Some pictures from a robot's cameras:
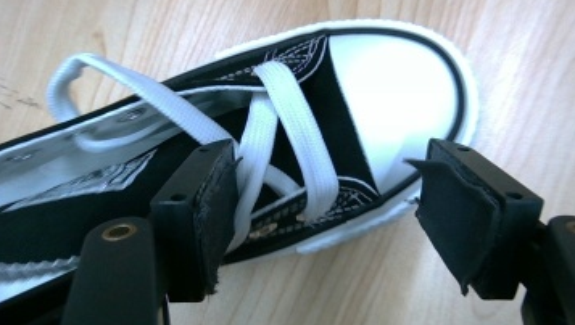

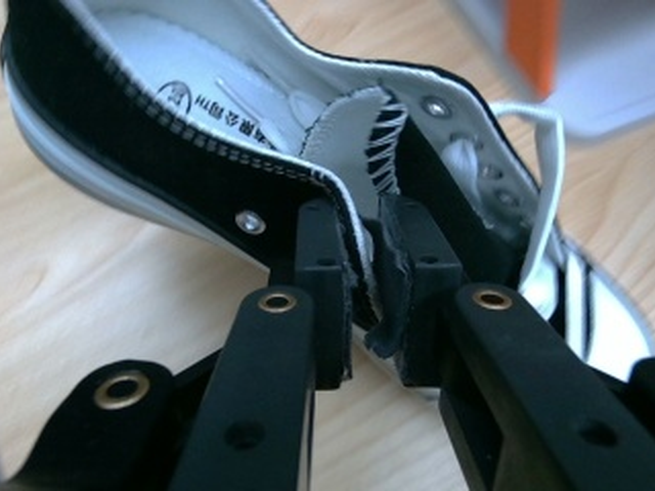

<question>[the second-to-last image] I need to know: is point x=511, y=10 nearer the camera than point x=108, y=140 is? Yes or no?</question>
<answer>No</answer>
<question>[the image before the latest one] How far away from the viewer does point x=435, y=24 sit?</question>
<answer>About 166 mm.</answer>
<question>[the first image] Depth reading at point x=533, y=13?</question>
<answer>Around 159 mm.</answer>
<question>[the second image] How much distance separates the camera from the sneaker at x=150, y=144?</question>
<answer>Roughly 99 mm from the viewpoint.</answer>
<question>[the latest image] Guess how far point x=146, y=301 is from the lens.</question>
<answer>204 mm, roughly.</answer>
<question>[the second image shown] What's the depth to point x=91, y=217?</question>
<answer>The camera is 218 mm from point x=91, y=217.</answer>
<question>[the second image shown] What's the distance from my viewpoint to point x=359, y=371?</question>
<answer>196 mm or so.</answer>
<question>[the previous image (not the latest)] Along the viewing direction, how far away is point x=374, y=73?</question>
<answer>Somewhere near 164 mm.</answer>
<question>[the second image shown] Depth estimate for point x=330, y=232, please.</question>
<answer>Somewhere near 95 mm.</answer>
